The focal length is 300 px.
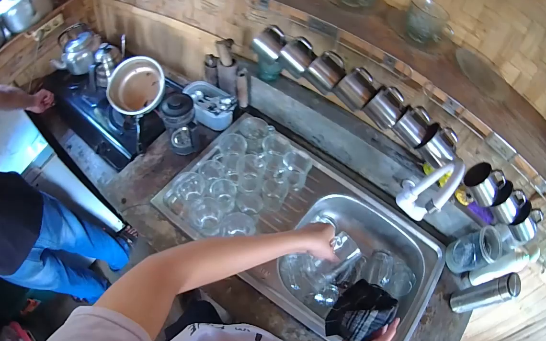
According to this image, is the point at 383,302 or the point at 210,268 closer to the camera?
the point at 210,268

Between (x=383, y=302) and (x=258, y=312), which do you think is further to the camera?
(x=258, y=312)

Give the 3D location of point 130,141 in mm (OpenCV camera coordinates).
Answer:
(-454, -97, 865)

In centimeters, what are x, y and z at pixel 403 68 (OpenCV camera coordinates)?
(23.2, -18.0, 46.1)

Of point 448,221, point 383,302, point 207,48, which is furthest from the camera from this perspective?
point 207,48

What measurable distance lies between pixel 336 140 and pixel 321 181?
0.130m

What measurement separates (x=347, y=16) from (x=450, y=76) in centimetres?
22.1

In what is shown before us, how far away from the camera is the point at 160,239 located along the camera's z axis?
67.8 centimetres

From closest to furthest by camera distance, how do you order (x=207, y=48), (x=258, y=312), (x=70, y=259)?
1. (x=258, y=312)
2. (x=207, y=48)
3. (x=70, y=259)

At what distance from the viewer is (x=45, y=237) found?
2.272ft

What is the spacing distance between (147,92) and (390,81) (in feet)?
2.548

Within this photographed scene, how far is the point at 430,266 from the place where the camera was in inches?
28.01

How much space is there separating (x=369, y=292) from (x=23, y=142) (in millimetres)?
1215

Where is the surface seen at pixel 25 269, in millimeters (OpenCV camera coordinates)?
(-775, 306, 646)

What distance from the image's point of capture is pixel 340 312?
1.647 feet

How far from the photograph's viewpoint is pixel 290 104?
841 millimetres

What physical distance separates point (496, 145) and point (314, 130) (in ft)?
1.709

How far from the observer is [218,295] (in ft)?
1.993

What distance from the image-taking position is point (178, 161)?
0.815 m

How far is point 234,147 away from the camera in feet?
2.738

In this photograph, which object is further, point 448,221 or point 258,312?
point 448,221

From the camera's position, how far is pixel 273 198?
2.479 ft

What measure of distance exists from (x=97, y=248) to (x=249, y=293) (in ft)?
2.764
